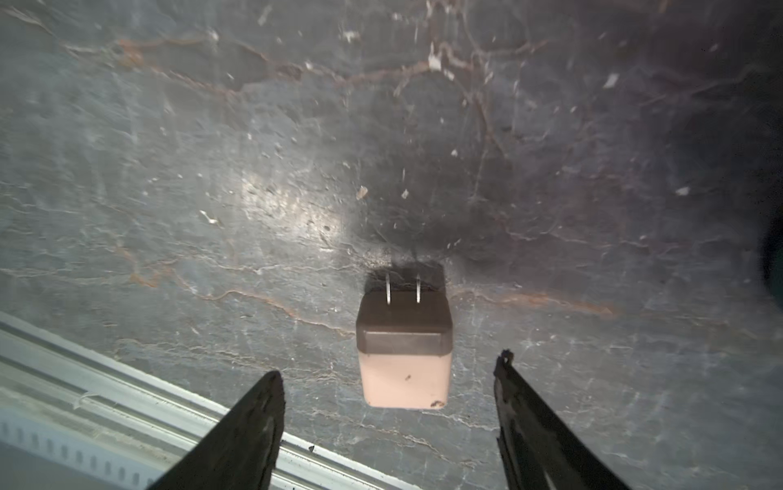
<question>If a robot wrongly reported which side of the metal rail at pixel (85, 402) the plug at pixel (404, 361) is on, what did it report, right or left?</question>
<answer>left</answer>
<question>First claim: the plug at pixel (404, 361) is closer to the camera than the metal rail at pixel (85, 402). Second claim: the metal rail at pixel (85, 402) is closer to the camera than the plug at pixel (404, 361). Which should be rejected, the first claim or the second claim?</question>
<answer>the second claim</answer>
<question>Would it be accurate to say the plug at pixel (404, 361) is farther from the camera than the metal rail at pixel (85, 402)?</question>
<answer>no</answer>
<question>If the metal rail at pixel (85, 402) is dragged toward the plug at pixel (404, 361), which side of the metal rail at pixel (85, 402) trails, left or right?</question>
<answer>left</answer>
